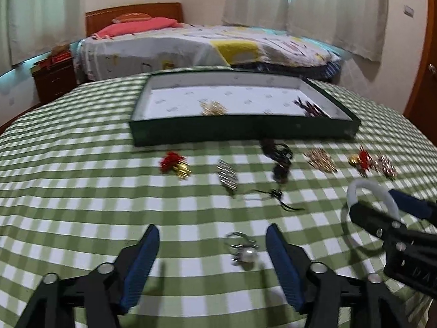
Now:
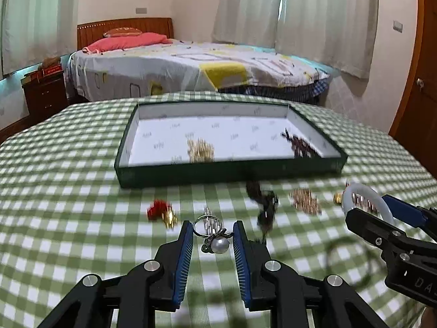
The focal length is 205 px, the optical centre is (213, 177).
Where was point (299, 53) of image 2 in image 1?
[311, 36]
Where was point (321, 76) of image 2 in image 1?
[333, 58]
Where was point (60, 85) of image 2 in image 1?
[70, 72]
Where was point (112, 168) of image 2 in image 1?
[125, 129]
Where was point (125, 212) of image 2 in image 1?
[137, 167]
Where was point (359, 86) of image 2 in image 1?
[371, 69]
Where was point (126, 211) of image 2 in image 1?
[139, 166]
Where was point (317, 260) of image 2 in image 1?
[335, 215]
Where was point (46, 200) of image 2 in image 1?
[57, 162]
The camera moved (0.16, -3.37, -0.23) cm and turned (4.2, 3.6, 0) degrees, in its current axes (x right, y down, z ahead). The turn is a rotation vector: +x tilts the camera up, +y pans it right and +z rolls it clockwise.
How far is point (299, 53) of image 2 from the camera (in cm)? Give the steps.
Match in image 1: (311, 36)
Lens distortion: too large to triangulate
Depth ≈ 143.7 cm
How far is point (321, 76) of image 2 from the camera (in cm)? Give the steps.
Match in image 1: (333, 58)
Lens distortion: too large to triangulate
Depth ≈ 134.7 cm
